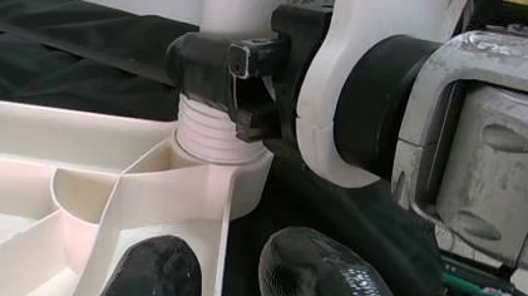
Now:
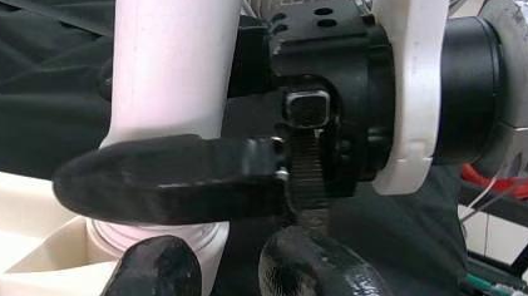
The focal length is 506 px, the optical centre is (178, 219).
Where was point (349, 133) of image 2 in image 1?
moved
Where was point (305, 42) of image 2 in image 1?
moved
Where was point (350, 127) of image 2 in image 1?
moved
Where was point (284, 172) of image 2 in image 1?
moved
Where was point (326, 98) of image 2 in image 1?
moved
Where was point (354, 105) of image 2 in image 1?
moved
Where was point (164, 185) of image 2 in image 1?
moved
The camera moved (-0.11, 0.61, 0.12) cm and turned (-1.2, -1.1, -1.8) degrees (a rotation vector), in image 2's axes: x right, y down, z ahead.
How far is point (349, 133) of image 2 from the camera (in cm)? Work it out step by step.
Same point in image 1: it moved, so can't triangulate
Depth by eye ≈ 13.5 cm
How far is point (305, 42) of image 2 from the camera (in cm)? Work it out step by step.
Same point in image 1: it moved, so can't triangulate
Depth by eye ≈ 13.4 cm
